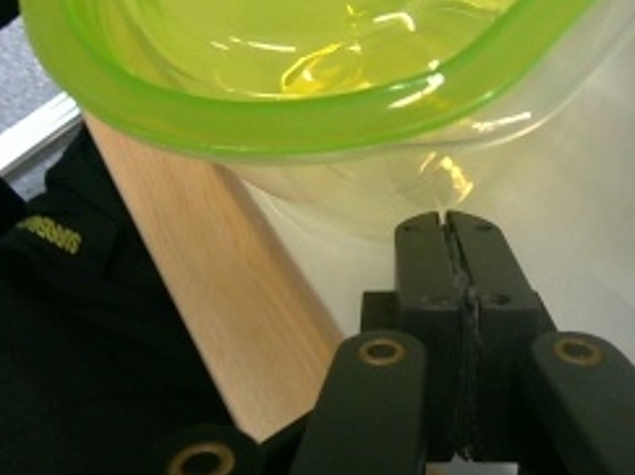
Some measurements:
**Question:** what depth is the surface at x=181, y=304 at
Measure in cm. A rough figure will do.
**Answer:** approximately 16 cm

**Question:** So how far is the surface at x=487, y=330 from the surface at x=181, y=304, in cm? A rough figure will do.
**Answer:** approximately 10 cm

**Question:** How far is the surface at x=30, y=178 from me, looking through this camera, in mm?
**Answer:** approximately 1231 mm

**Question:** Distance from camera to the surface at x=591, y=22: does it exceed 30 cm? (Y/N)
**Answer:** N

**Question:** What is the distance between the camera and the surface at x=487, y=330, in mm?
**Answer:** approximately 75 mm

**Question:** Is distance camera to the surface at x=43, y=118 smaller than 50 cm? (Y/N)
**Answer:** N

